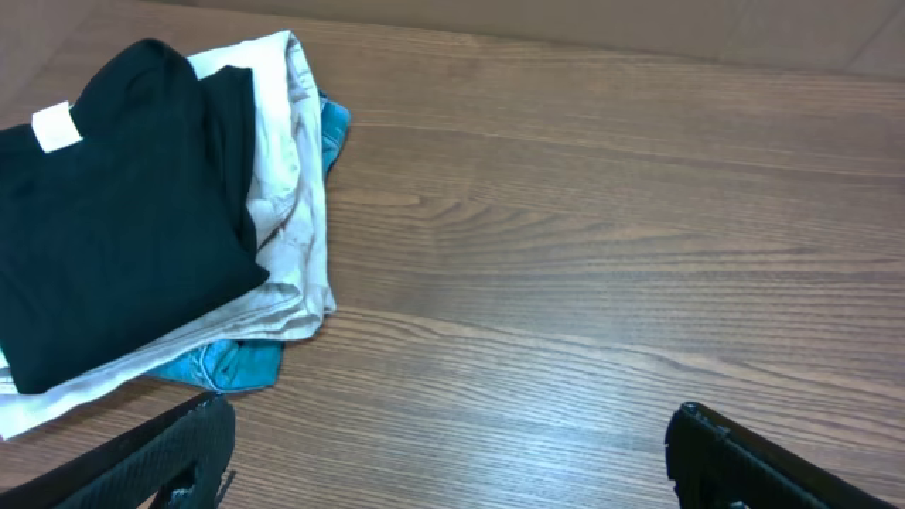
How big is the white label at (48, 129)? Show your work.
Actual span ≈ 2.7 cm
Edge pixels: (36, 134), (71, 121)
Span in pixels = √((71 − 36)² + (134 − 121)²) = 37 px
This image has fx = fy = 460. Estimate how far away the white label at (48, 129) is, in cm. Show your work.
Depth = focal length × actual span / span in pixels = 460 × 2.7 / 37 = 33.6 cm
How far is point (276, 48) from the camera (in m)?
0.389
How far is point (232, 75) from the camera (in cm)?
36.7
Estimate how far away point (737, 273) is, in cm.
41.1
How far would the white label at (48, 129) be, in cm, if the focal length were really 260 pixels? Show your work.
Depth = focal length × actual span / span in pixels = 260 × 2.7 / 37 = 19.0 cm
